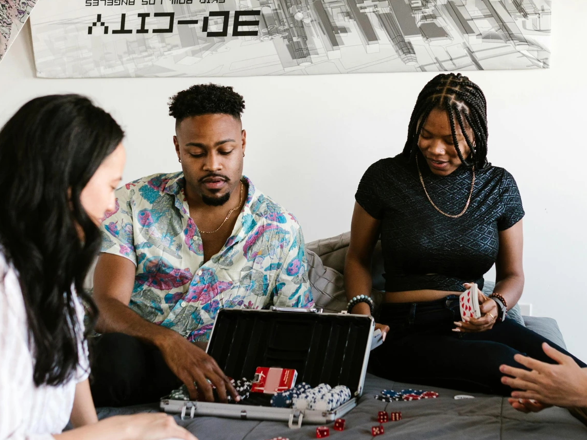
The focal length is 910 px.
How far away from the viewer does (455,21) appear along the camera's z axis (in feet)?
9.49

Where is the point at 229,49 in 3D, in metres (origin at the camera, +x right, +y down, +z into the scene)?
(-0.21, -0.57, 3.09)

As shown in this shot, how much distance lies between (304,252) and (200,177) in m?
0.37

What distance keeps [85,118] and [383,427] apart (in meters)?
0.97

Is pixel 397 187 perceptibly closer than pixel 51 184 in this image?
No

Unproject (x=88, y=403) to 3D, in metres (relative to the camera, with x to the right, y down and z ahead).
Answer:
(-0.41, 0.37, 1.87)

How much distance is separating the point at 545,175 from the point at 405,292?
69 cm

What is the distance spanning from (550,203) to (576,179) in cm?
12

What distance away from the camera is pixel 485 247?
263 centimetres

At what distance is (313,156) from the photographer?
312 cm

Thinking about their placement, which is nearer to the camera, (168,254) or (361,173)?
(168,254)

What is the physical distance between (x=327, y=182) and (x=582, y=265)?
2.94 ft

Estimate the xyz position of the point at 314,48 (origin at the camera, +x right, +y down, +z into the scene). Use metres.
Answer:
(0.07, -0.57, 3.03)

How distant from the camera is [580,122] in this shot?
2891 millimetres

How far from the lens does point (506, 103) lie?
2.93 metres

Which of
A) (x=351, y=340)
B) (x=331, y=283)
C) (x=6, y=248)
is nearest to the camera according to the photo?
(x=6, y=248)

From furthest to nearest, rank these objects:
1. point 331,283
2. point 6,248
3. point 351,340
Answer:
point 331,283, point 351,340, point 6,248

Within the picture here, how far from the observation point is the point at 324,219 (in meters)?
3.16

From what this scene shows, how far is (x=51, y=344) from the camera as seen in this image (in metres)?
1.49

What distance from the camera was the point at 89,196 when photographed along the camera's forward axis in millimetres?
1527

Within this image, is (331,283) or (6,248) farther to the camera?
(331,283)

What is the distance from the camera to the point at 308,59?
3039 millimetres

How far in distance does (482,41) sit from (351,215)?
735 mm
